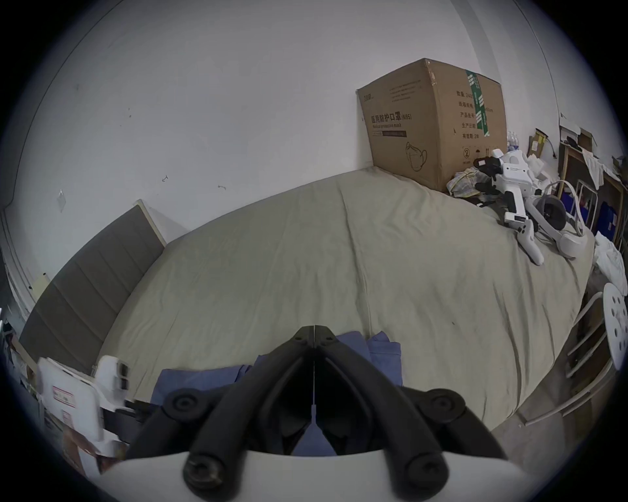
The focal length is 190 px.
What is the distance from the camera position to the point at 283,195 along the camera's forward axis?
97.2cm

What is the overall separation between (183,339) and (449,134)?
3.219 ft

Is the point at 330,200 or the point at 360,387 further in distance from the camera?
the point at 330,200

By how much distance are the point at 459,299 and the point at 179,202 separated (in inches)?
53.40

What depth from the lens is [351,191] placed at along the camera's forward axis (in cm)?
74.5

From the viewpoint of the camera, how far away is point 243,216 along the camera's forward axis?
0.88 m

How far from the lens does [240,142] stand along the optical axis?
2.826 feet

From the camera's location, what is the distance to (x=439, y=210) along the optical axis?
0.46m

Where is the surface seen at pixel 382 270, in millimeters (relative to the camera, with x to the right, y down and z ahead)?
(135, 37, 351)

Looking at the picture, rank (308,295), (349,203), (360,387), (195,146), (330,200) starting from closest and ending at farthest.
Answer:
(360,387)
(308,295)
(349,203)
(330,200)
(195,146)

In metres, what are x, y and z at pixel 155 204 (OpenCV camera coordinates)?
(-1.041, -0.310, 0.908)

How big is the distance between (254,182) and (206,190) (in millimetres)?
304

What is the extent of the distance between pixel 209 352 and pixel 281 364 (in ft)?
1.06

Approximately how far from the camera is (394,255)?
1.230ft

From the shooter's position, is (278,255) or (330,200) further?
(330,200)

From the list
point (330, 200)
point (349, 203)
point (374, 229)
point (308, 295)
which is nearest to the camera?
point (308, 295)

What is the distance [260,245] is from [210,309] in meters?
0.26

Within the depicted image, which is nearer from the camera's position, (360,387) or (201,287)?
(360,387)

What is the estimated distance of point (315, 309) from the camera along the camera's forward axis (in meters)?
0.32

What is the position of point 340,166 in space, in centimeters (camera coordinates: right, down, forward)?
(16.4, -50.8, 103.6)

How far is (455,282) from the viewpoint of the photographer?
0.27 m

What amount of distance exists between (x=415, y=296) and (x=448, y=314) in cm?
6.6

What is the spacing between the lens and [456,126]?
0.42 metres
